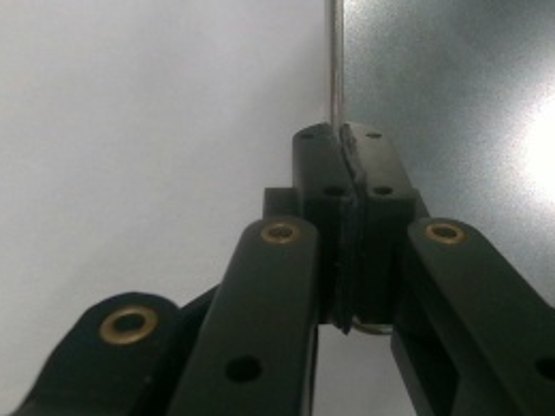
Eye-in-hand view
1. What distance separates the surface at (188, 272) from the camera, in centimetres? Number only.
15.4
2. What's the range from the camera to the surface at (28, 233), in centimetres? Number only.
15.6
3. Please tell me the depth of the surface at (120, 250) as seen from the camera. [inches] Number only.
6.1
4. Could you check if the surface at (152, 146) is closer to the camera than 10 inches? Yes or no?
Yes
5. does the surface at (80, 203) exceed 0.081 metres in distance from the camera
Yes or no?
Yes
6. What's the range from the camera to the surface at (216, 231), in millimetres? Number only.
160
